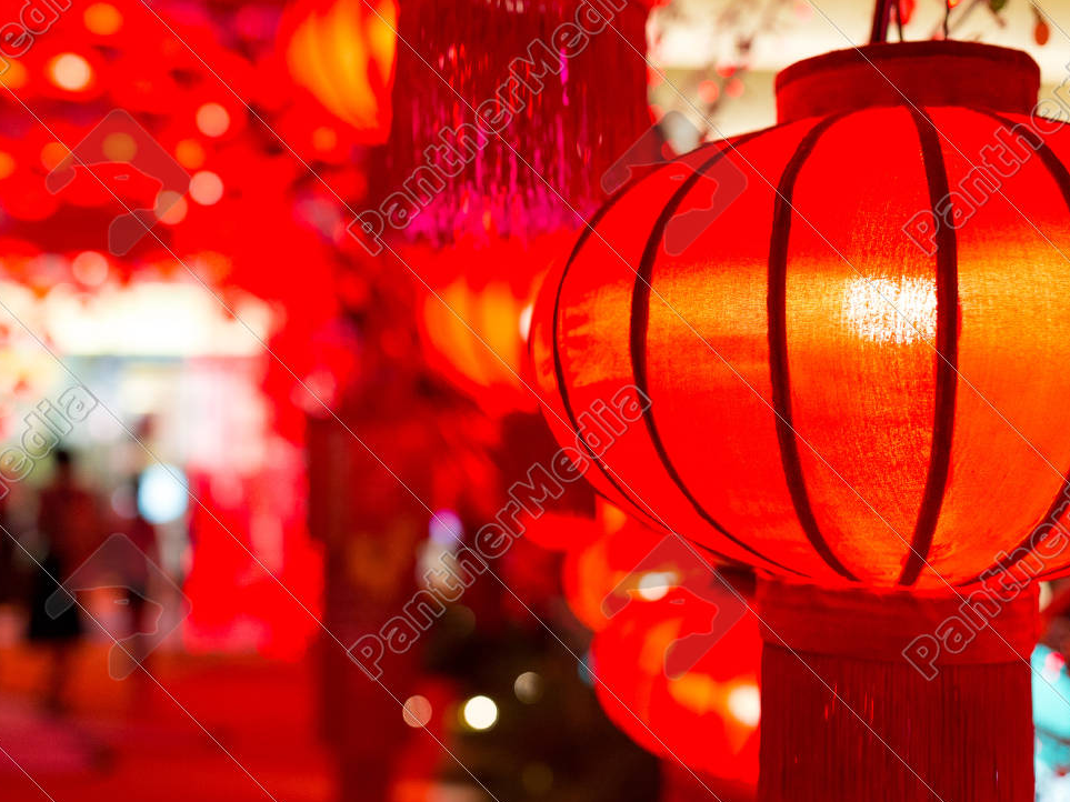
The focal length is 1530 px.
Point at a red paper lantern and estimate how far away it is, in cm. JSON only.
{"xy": [683, 681], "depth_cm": 112.9}
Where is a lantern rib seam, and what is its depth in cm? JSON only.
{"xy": [943, 357], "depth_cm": 61.0}
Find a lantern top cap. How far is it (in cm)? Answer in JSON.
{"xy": [910, 78], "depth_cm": 69.0}
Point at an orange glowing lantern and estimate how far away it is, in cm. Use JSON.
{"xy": [345, 42], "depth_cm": 100.9}
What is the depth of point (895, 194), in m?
0.617
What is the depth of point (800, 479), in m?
0.644
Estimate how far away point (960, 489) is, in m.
0.633
